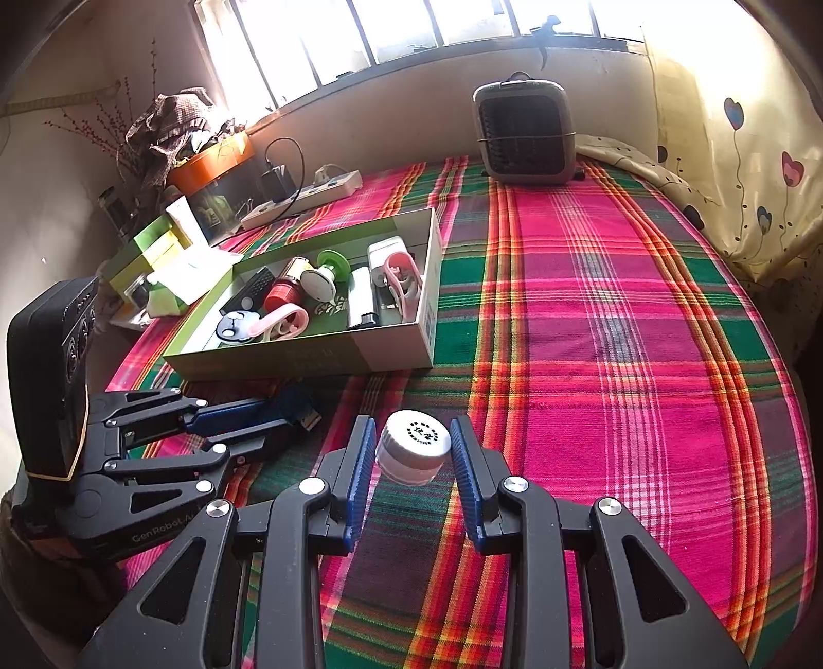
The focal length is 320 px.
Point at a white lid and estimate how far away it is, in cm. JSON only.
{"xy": [415, 442], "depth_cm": 11.1}
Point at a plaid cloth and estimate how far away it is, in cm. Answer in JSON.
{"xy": [601, 349], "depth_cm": 15.5}
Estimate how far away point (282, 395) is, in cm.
18.1
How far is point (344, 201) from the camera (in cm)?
45.7
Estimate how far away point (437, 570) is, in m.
0.106
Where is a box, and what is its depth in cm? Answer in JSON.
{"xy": [321, 351], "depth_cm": 18.2}
